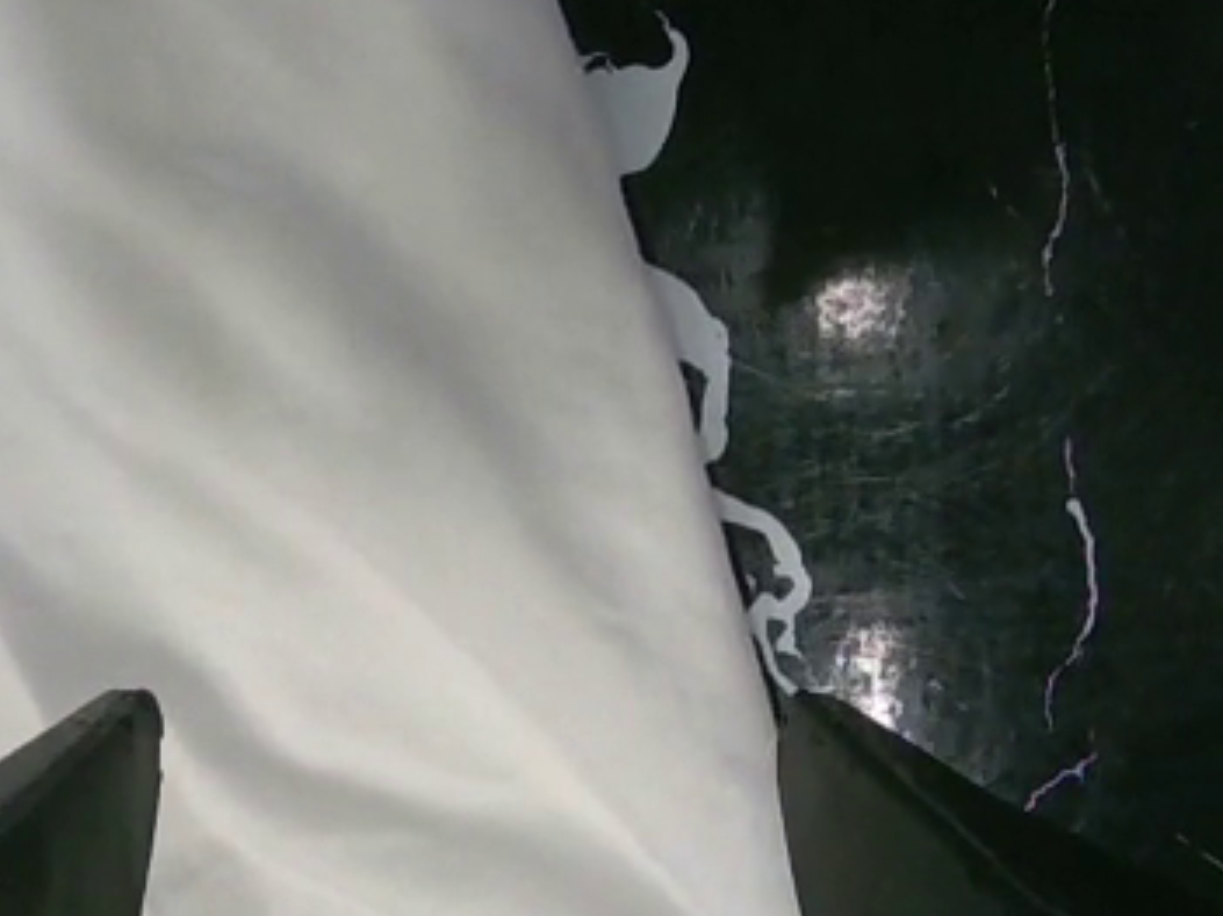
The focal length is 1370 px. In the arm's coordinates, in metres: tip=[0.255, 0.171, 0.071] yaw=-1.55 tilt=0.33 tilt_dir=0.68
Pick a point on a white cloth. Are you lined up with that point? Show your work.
White cloth: at (123, 36)
Going straight down, the gripper lands at: (556, 440)
Gap right in the picture ≈ -0.057 m
Gap up in the picture ≈ 0.056 m
Picture right, in the arm's axes = (cos(yaw), sin(yaw)) = (cos(-1.55), sin(-1.55)) = (0.021, -1.000)
Picture up, in the arm's axes = (-sin(yaw), cos(yaw)) = (1.000, 0.021)
Move = gap right * picture right + gap up * picture up = -0.057 * (0.021, -1.000) + 0.056 * (1.000, 0.021) = (0.055, 0.058) m
Target = tip + move = (0.255, 0.171) + (0.055, 0.058) = (0.310, 0.229) m
Length of the move = sqrt(0.055^2 + 0.058^2) = 0.080 m
Lined up (within 0.02 m)? 0.080 >= 0.02, so no
